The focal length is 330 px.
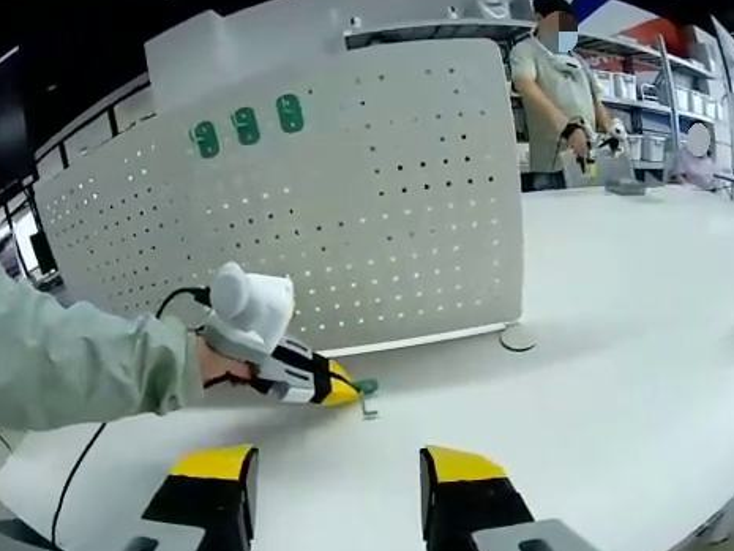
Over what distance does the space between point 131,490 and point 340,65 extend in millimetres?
522

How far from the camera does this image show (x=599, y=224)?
0.738m

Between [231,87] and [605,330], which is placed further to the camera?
[605,330]

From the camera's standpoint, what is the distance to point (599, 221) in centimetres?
75.9

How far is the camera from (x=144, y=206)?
359 mm

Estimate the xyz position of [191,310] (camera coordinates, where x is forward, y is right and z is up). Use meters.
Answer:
(0.420, -0.244, -0.047)

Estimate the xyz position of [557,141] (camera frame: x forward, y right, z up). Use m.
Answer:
(1.231, 0.861, 0.601)

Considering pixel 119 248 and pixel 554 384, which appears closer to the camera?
pixel 554 384

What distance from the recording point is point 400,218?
1.227 ft

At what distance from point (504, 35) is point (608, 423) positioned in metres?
2.951

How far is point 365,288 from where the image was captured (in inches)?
16.08

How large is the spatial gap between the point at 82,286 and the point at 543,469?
67.0 cm

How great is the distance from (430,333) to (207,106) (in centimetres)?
39.6

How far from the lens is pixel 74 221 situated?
36.1 centimetres

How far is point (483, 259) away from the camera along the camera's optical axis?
394mm

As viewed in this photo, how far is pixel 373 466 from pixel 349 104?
14.22 inches

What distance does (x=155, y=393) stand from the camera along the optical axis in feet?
0.763

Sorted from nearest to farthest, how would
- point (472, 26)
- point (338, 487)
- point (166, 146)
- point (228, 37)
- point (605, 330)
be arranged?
point (338, 487), point (166, 146), point (605, 330), point (472, 26), point (228, 37)

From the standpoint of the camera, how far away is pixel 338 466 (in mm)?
277

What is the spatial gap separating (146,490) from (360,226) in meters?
0.391

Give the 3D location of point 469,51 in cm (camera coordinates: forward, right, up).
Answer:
(29.7, 11.9, 24.7)

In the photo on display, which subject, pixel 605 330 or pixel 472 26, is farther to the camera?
pixel 472 26

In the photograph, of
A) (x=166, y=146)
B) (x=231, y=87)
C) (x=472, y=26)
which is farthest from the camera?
(x=472, y=26)
